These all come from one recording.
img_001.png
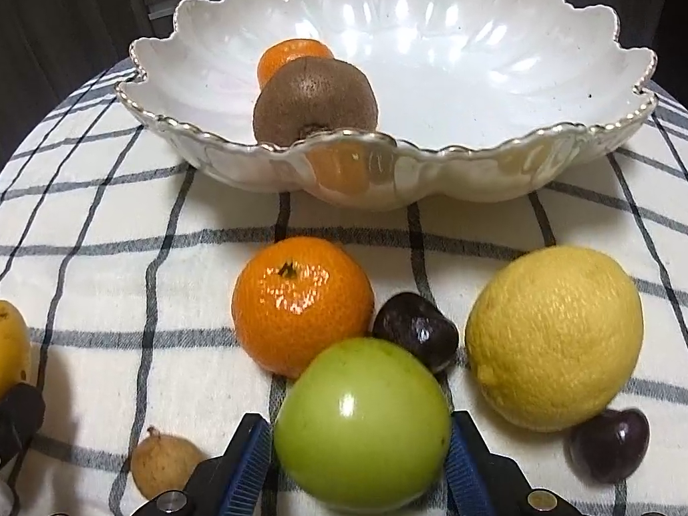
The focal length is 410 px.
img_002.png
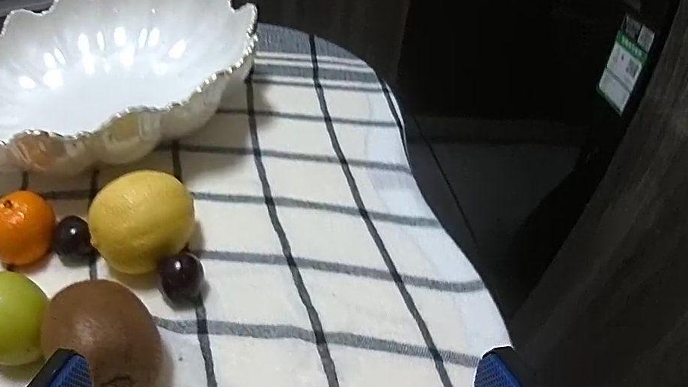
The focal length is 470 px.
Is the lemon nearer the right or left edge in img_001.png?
Right
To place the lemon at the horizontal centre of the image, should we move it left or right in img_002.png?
Right
